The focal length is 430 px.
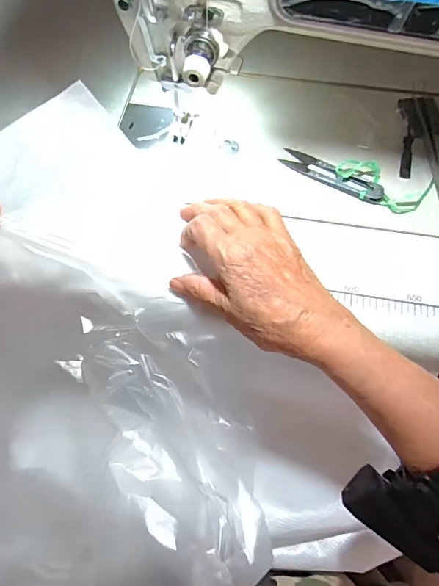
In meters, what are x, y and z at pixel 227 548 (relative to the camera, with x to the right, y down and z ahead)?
(0.005, 0.172, 0.287)

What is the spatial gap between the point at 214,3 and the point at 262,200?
16.6 centimetres

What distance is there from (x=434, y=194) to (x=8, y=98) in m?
0.433

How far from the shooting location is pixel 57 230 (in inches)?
15.92

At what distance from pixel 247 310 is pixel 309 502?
194 millimetres

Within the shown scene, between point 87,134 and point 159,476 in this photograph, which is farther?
point 87,134

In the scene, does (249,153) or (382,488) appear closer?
(382,488)

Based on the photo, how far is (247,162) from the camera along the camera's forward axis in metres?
0.409

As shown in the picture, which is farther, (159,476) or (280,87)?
(280,87)

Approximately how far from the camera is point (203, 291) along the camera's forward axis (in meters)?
0.326

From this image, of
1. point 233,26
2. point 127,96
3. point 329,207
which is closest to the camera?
point 233,26

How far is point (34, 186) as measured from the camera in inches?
15.49

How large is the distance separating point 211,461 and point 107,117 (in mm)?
315

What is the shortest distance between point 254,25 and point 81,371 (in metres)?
0.294

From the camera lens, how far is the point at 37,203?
39.7cm

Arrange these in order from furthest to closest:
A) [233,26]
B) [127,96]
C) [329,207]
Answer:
[127,96]
[329,207]
[233,26]

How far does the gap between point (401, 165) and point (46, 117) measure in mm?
326

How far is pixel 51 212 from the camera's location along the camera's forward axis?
1.319 feet

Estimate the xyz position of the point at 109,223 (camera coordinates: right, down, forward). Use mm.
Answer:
(-107, -68, 415)

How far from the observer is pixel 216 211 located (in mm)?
335

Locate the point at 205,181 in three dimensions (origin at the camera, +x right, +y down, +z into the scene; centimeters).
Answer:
(-1.3, -10.7, 41.0)

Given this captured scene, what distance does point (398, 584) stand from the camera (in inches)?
15.52

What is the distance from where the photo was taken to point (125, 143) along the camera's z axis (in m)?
0.405
